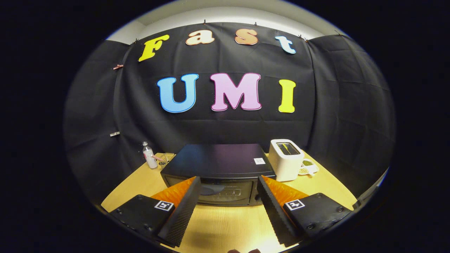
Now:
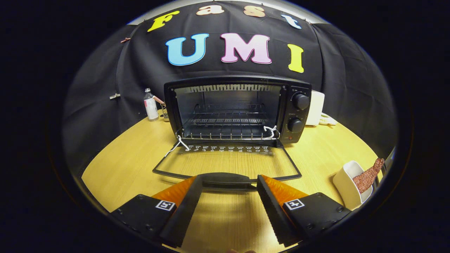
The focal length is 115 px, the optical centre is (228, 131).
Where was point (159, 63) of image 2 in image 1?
[152, 106]
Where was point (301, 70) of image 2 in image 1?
[292, 110]
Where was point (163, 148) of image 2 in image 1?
hidden
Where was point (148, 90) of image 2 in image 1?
[145, 143]
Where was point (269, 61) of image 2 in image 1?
[259, 106]
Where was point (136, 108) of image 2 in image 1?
[137, 148]
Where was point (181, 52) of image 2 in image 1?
[172, 97]
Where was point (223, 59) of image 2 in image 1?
[213, 107]
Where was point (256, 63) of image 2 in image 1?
[245, 110]
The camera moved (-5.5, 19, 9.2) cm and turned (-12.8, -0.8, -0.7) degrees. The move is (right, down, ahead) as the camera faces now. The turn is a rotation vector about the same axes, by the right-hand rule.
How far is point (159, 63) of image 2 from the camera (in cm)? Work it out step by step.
Same point in image 1: (152, 106)
Lens distortion: too large to triangulate
Estimated depth ≈ 56.5 cm
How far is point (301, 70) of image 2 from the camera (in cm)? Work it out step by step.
Same point in image 1: (292, 110)
Lens distortion: too large to triangulate
Estimated depth ≈ 65.3 cm
